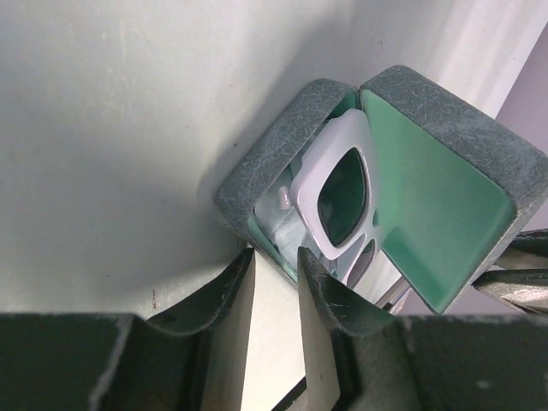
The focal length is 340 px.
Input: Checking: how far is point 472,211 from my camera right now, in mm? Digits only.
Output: 112
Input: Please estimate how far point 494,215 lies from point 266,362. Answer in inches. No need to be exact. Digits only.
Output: 8
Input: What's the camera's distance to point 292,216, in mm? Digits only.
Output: 127
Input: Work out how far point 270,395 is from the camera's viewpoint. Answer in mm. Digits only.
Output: 301
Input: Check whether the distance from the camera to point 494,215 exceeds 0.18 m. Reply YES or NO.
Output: NO
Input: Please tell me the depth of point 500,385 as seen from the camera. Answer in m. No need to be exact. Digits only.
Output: 0.03
